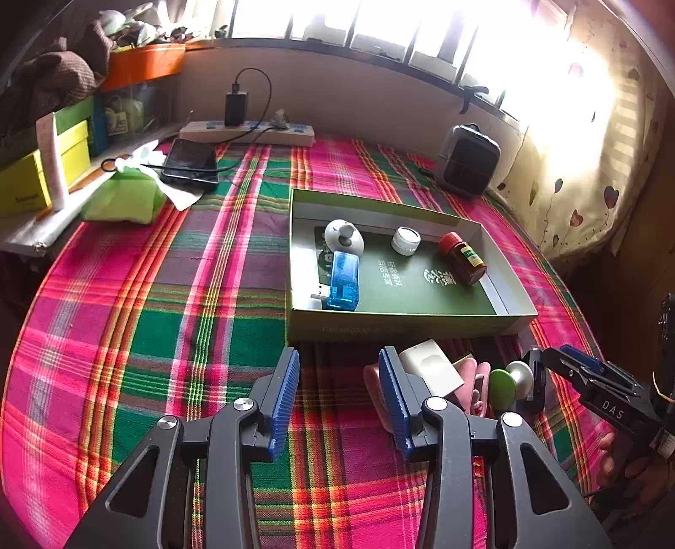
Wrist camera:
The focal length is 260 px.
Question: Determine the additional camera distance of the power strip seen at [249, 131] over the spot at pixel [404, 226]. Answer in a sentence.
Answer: The additional distance from the camera to the power strip seen at [249, 131], beyond the spot at pixel [404, 226], is 0.097 m.

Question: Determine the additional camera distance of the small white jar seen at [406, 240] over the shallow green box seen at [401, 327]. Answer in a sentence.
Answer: The additional distance from the camera to the small white jar seen at [406, 240], beyond the shallow green box seen at [401, 327], is 0.080 m.

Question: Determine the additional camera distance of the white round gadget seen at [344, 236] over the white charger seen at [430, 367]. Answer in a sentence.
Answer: The additional distance from the camera to the white round gadget seen at [344, 236], beyond the white charger seen at [430, 367], is 0.077 m.

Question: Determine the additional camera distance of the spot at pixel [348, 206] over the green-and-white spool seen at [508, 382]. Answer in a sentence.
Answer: The additional distance from the camera to the spot at pixel [348, 206], beyond the green-and-white spool seen at [508, 382], is 0.107 m.

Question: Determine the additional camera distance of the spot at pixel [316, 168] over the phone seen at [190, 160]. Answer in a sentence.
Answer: The additional distance from the camera to the spot at pixel [316, 168], beyond the phone seen at [190, 160], is 0.090 m.

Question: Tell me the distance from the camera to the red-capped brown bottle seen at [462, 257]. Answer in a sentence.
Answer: The depth of the red-capped brown bottle seen at [462, 257] is 0.247 m.

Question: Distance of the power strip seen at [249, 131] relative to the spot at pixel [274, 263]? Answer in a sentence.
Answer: The actual distance between the spot at pixel [274, 263] and the power strip seen at [249, 131] is close to 0.317 m.

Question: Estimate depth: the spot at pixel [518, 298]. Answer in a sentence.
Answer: Relative to the camera, the spot at pixel [518, 298] sits at a depth of 0.234 m.

